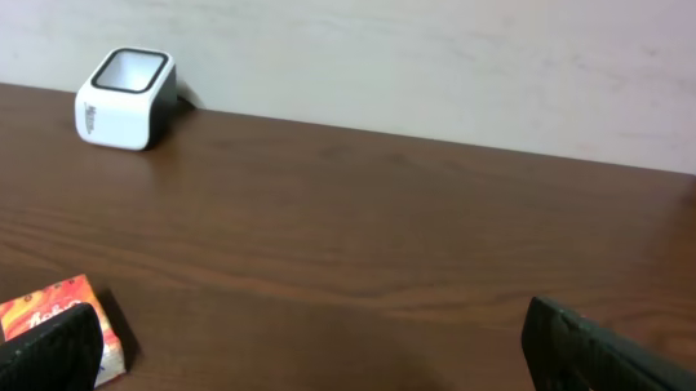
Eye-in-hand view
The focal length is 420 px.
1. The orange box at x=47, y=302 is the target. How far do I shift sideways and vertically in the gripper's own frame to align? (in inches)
Shift 6.3 in to the left and 3.9 in down.
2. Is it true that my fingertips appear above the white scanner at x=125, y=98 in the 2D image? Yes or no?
No.
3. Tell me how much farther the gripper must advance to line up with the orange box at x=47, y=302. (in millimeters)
Roughly 129 mm.
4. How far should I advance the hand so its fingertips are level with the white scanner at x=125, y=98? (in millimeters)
The white scanner at x=125, y=98: 385 mm.
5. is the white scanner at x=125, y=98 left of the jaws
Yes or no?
yes
